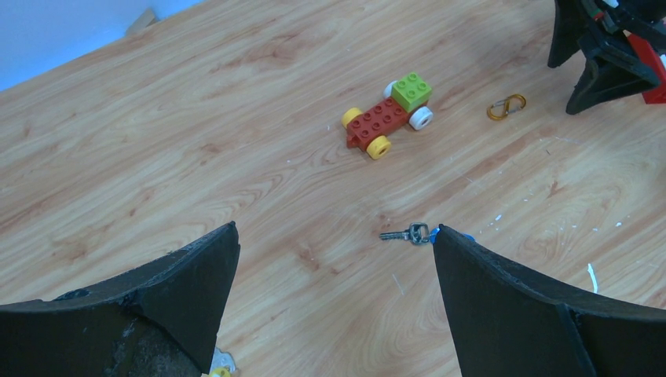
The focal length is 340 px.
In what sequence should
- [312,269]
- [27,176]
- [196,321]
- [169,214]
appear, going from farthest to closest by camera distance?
[27,176]
[169,214]
[312,269]
[196,321]

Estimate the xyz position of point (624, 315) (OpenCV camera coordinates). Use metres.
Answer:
(0.047, 0.020, 0.056)

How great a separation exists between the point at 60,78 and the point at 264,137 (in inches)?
12.24

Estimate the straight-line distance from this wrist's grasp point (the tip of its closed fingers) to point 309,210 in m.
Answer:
0.23

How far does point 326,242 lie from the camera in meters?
0.36

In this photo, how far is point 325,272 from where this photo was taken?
13.90 inches

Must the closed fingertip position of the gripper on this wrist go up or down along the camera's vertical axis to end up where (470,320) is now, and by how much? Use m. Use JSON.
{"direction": "down", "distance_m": 0.024}

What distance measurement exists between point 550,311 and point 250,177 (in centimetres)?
36.2

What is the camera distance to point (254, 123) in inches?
16.70

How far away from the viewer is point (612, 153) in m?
0.39

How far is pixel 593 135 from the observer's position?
15.70 inches

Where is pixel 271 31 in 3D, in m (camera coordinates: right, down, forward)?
(-0.096, -0.228, 0.480)

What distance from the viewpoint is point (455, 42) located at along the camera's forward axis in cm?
45.9

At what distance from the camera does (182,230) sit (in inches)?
14.84

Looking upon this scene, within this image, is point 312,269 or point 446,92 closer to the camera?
point 312,269

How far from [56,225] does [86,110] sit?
0.518 ft

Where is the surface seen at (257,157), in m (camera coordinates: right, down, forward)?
(-0.098, -0.041, 0.406)

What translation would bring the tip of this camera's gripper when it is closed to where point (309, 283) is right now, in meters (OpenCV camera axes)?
(-0.029, 0.077, 0.200)

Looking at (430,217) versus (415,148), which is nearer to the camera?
(430,217)

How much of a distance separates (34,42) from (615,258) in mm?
754

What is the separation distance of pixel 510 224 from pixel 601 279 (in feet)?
0.33

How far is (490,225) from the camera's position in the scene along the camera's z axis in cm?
36.4

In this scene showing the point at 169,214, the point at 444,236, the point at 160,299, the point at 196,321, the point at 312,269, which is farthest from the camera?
the point at 169,214

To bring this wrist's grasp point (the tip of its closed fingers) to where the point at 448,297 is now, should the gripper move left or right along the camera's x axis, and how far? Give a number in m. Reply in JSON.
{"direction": "right", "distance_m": 0.043}

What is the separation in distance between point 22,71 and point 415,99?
1.770ft

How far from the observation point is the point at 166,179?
1.316 ft
